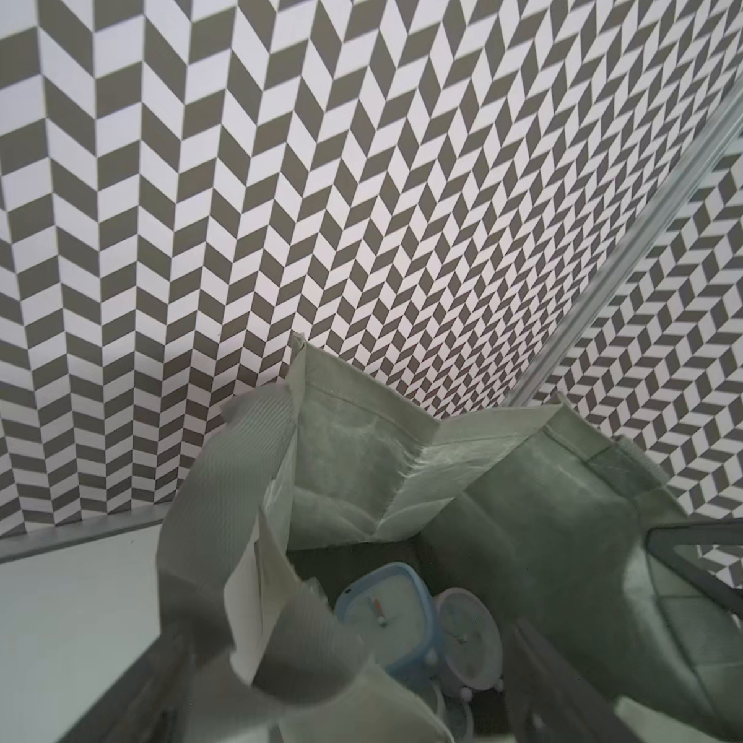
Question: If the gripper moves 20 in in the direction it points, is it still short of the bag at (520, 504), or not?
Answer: Nope

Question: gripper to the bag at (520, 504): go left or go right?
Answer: Right

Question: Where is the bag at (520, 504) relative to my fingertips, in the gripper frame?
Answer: Right 6.8 in, down 6.1 in, forward 8.2 in

